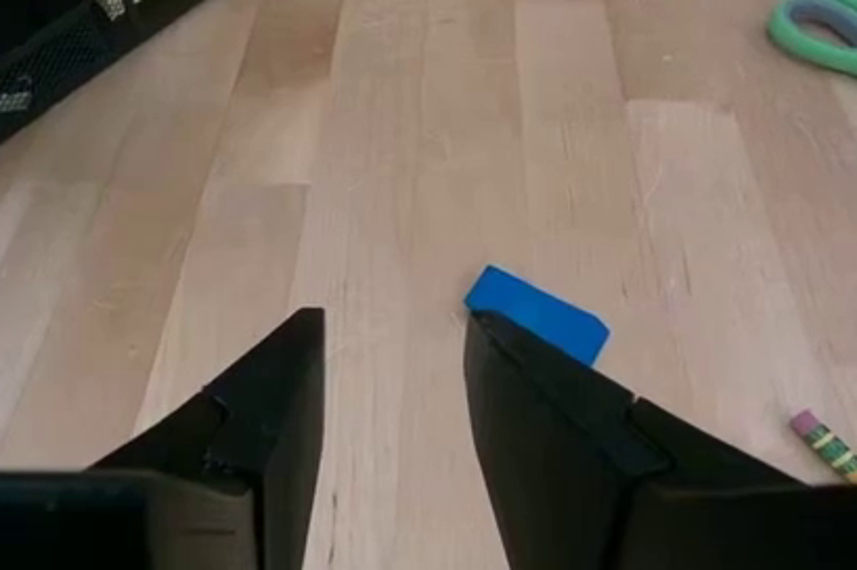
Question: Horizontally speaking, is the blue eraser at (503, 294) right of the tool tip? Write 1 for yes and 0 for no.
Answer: 1

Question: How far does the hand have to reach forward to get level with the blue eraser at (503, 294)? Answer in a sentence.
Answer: In the pointing direction, the distance still to close between the jaws and the blue eraser at (503, 294) is 5.2 inches.

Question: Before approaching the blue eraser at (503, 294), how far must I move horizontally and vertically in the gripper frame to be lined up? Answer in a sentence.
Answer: The in-plane displacement from the gripper axis to the blue eraser at (503, 294) amounts to 2.1 inches to the right and 2.2 inches down.

